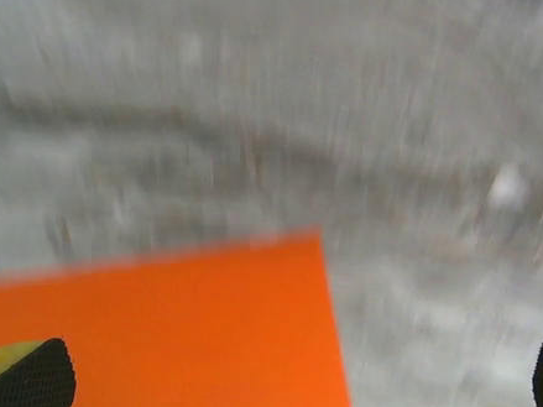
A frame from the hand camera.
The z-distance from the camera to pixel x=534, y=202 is 25.5cm.
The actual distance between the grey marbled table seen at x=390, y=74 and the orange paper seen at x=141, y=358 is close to 18.5cm.
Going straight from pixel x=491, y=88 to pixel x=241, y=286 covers 17.6cm.
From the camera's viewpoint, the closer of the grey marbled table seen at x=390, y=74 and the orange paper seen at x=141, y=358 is the orange paper.
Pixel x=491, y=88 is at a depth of 26.4cm.
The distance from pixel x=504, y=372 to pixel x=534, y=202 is 9.1cm.
